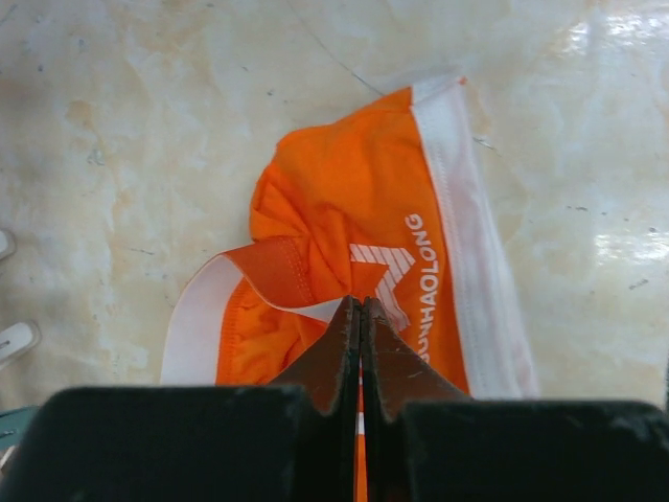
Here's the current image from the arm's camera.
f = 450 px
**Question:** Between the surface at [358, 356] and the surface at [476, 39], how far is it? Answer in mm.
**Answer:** Going straight from the surface at [476, 39] to the surface at [358, 356] covers 126 millimeters.

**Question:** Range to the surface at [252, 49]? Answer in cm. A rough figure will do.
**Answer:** The depth of the surface at [252, 49] is 20 centimeters.

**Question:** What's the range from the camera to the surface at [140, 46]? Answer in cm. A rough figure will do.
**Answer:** The surface at [140, 46] is at a depth of 23 centimeters.

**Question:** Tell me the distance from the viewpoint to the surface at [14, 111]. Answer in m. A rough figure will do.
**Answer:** The z-distance from the camera to the surface at [14, 111] is 0.27 meters.

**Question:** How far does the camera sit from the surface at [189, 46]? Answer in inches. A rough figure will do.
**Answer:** The surface at [189, 46] sits 8 inches from the camera.

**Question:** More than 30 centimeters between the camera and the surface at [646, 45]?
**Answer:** No

